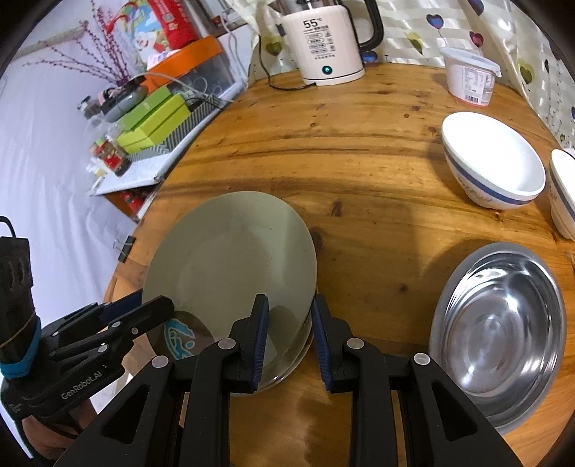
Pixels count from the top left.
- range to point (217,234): 0.177 m
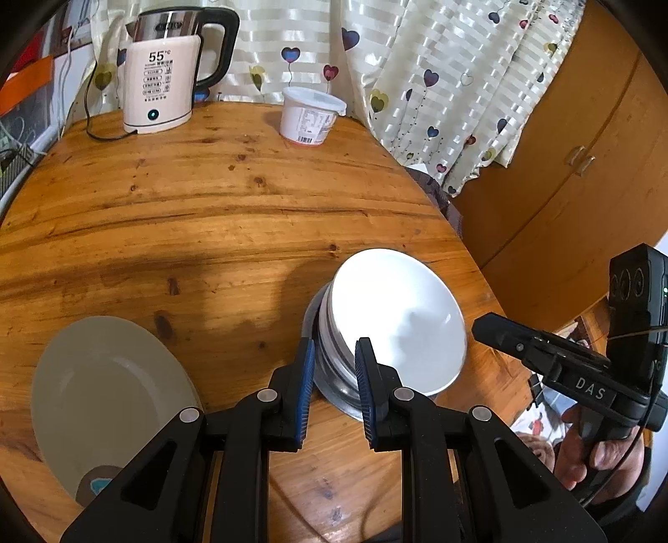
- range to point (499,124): 0.649 m
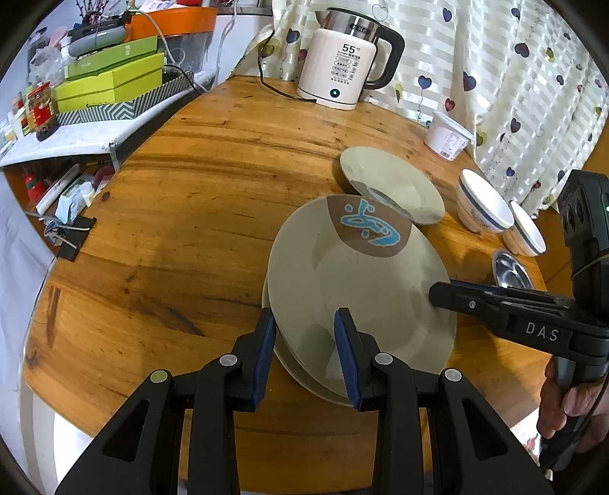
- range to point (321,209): 0.166 m
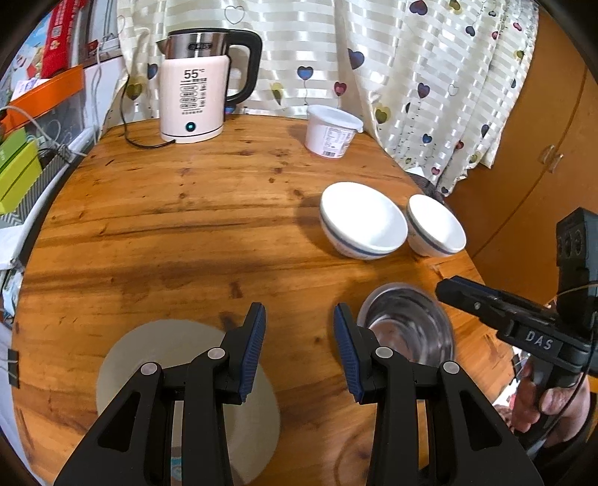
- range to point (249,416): 0.135 m
